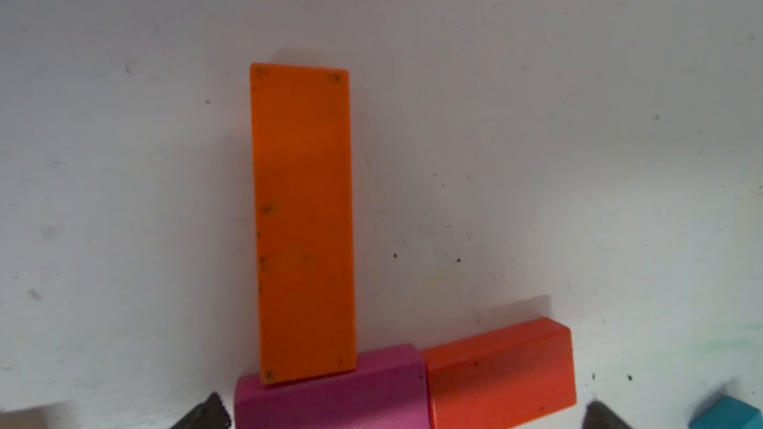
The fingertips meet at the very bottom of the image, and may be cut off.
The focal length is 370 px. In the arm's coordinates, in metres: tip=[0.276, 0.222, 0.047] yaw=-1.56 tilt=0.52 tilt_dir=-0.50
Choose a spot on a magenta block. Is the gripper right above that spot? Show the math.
Magenta block: at (330, 416)
Where the gripper would land: (374, 378)
Error right in the image: about -0.014 m
Error up in the image: about -0.010 m
Image right, in the arm's axes = (cos(yaw), sin(yaw)) = (cos(-1.56), sin(-1.56)) = (0.011, -1.000)
Image up, in the arm's axes = (-sin(yaw), cos(yaw)) = (1.000, 0.011)
Move = error right * image right + error up * image up = -0.014 * (0.011, -1.000) + (-0.010) * (1.000, 0.011) = (-0.010, 0.014) m
New position = tip + move = (0.276, 0.222) + (-0.010, 0.014) = (0.266, 0.236) m
Distance to move = sqrt((-0.010)^2 + 0.014^2) = 0.017 m
Lined up (within 0.02 m)? 0.017 < 0.02, so yes
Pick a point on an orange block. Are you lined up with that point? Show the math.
Orange block: at (305, 223)
Where the gripper would land: (374, 378)
Error right in the image: about -0.021 m
Error up in the image: about 0.047 m
Image right, in the arm's axes = (cos(yaw), sin(yaw)) = (cos(-1.56), sin(-1.56)) = (0.011, -1.000)
Image up, in the arm's axes = (-sin(yaw), cos(yaw)) = (1.000, 0.011)
Move = error right * image right + error up * image up = -0.021 * (0.011, -1.000) + 0.047 * (1.000, 0.011) = (0.047, 0.022) m
New position = tip + move = (0.276, 0.222) + (0.047, 0.022) = (0.323, 0.244) m
Distance to move = sqrt(0.047^2 + 0.022^2) = 0.052 m
Lined up (within 0.02 m)? 0.052 >= 0.02, so no
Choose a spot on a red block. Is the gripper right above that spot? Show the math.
Red block: at (498, 381)
Where the gripper would land: (374, 378)
Error right in the image: about 0.046 m
Error up in the image: about -0.006 m
Image right, in the arm's axes = (cos(yaw), sin(yaw)) = (cos(-1.56), sin(-1.56)) = (0.011, -1.000)
Image up, in the arm's axes = (-sin(yaw), cos(yaw)) = (1.000, 0.011)
Move = error right * image right + error up * image up = 0.046 * (0.011, -1.000) + (-0.006) * (1.000, 0.011) = (-0.005, -0.046) m
New position = tip + move = (0.276, 0.222) + (-0.005, -0.046) = (0.271, 0.176) m
Distance to move = sqrt((-0.005)^2 + (-0.046)^2) = 0.046 m
Lined up (within 0.02 m)? 0.046 >= 0.02, so no
